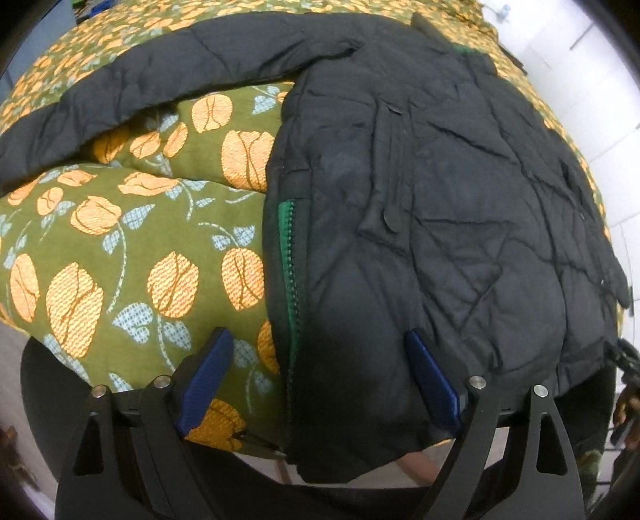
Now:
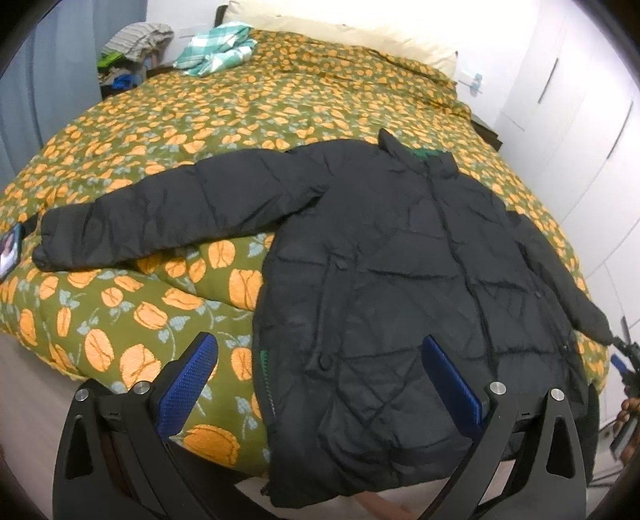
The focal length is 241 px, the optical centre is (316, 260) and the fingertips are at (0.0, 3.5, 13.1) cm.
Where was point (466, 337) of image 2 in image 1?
[537, 231]
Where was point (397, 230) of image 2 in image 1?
[447, 97]
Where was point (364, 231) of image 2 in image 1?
[412, 89]
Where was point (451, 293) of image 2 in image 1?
[515, 177]
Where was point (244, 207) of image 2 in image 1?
[263, 50]
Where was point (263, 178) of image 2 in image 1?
[284, 29]
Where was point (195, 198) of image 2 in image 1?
[193, 51]
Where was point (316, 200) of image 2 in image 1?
[351, 52]
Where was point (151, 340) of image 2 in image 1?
[90, 253]
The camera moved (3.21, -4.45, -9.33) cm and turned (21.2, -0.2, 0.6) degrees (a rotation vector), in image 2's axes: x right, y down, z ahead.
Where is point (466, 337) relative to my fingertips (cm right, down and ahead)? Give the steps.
Same point in image 1: (537, 231)
Lens distortion: too large to triangulate
Estimated depth ≈ 23.2 cm
Right of the camera ≈ 17.6 cm
Down from the camera ≈ 9.0 cm
From the fingertips = (right, down, depth) − fingertips = (17.6, 9.0, 23.2) − (0.0, 3.5, 13.1) = (17.6, 5.5, 10.1) cm
If I closed now, would that point be between the fingertips? no
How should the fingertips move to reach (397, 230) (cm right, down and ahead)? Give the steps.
Same point in image 1: (447, 97)
Lens distortion: too large to triangulate
Estimated depth ≈ 32.0 cm
Right of the camera ≈ 11.2 cm
Down from the camera ≈ -4.3 cm
From the fingertips = (right, down, depth) − fingertips = (11.2, -4.3, 32.0) − (0.0, 3.5, 13.1) = (11.2, -7.8, 18.9) cm
If I closed now, would that point be between the fingertips? no
